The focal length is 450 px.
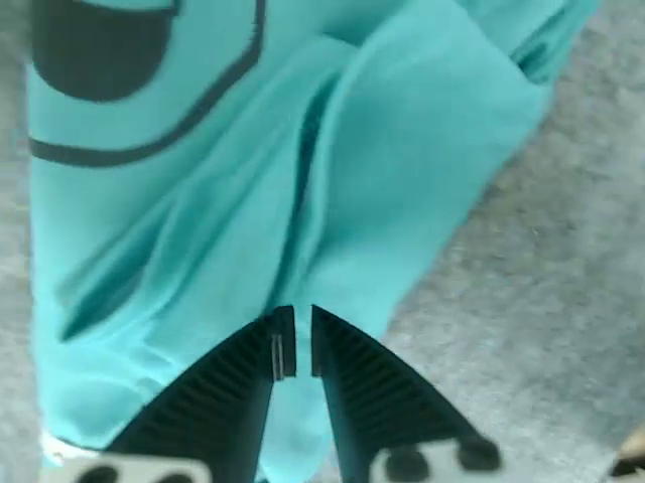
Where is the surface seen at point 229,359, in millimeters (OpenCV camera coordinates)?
(-22, 28, 107)

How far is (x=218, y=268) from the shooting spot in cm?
13.3

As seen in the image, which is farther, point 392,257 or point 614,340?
point 614,340

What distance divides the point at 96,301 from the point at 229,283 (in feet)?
0.122

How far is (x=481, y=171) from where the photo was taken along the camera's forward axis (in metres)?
0.137

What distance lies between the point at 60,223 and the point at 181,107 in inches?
1.75

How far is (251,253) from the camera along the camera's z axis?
13.4 cm

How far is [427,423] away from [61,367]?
109 mm

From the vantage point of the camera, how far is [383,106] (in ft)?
0.417

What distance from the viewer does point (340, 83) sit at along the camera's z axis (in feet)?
0.399

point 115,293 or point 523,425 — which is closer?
point 115,293

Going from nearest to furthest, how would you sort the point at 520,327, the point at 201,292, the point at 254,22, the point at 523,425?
the point at 254,22 < the point at 201,292 < the point at 520,327 < the point at 523,425

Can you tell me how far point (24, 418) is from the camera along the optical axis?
0.571 feet

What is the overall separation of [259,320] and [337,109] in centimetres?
6.2

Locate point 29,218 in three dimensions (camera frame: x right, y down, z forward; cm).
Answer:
(-8.9, -0.7, 13.9)

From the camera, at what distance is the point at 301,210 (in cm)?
13.4

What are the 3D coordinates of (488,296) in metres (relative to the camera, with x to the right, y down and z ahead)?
(0.063, 0.020, 0.171)

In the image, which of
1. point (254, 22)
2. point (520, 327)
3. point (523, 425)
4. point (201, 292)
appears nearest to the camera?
point (254, 22)

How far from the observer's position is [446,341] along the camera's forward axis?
179 millimetres

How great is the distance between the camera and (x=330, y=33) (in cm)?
11.7

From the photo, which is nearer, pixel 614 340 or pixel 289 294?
pixel 289 294

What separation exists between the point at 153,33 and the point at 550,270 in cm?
15.1

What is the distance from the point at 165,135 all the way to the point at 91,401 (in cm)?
8.7
